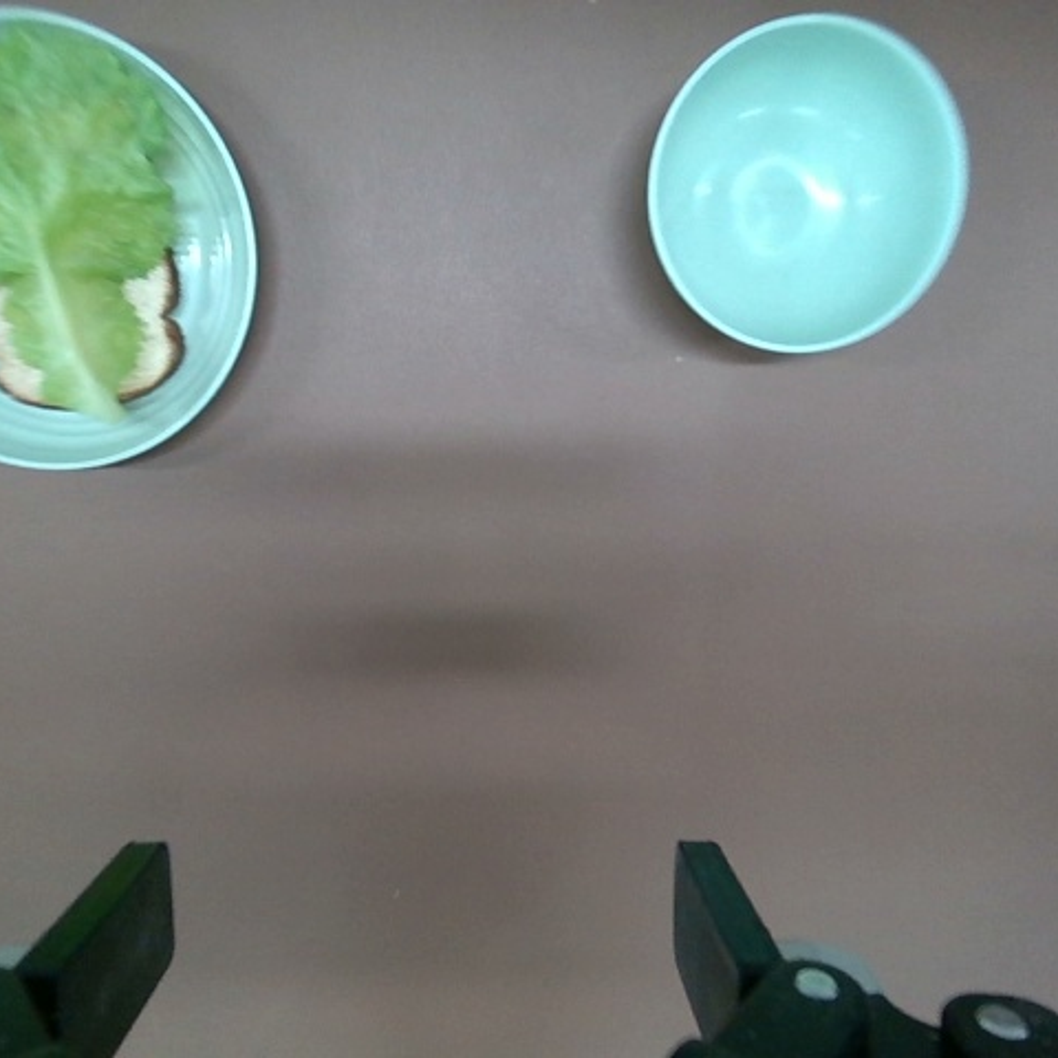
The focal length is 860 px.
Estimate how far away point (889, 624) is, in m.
0.46
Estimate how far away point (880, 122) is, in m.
0.38
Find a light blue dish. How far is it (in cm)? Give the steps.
Pixel: (807, 175)
Endpoints: (649, 182), (966, 182)
Size in pixels = 966 - 649 = 317 px
True size ≈ 13.4 cm
Depth = focal length · true size / size in pixels = 860 · 13.4 / 317 = 36.4 cm
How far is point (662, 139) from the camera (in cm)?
35.5
